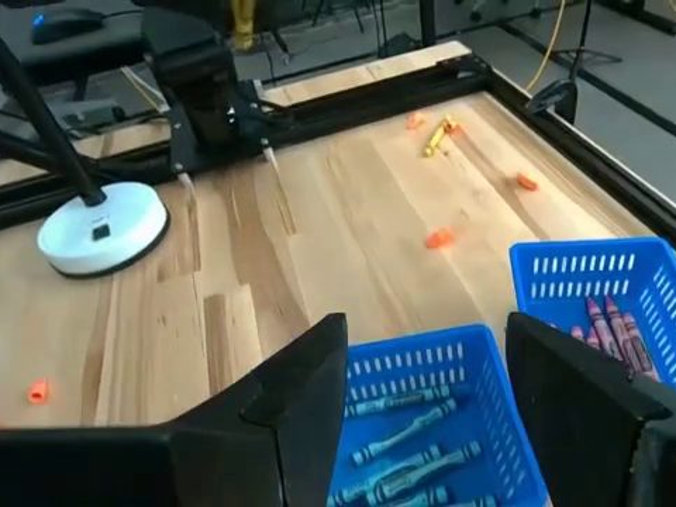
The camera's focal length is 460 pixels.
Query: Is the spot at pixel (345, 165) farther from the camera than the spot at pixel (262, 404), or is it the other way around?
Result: spot at pixel (345, 165)
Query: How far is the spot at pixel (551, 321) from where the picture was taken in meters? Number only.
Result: 0.339
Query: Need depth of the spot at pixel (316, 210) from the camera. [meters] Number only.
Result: 0.500
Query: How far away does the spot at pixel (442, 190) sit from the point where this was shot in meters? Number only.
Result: 0.482
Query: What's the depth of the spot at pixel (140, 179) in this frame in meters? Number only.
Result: 0.583
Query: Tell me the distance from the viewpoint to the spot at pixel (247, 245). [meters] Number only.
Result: 0.482
